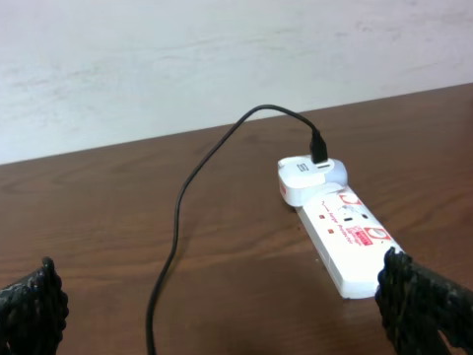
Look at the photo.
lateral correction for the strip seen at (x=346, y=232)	Right.
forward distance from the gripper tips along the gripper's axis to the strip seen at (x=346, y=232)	7.0in.
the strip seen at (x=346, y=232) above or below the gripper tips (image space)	Above.
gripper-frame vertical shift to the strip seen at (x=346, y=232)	Down: 3.9in.
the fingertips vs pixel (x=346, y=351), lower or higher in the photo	Higher.
